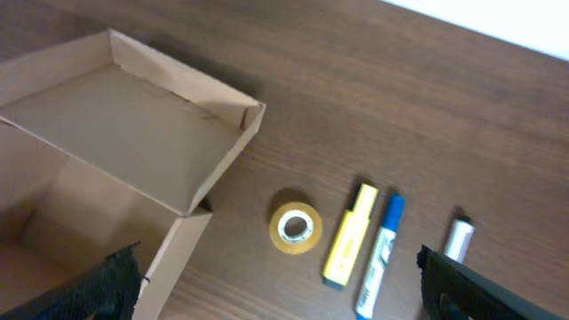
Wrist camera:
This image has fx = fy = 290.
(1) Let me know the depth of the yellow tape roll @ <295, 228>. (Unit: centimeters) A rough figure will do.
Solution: 33 cm
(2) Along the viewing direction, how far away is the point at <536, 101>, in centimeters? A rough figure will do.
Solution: 34 cm
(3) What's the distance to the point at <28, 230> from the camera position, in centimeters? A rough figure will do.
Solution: 33 cm
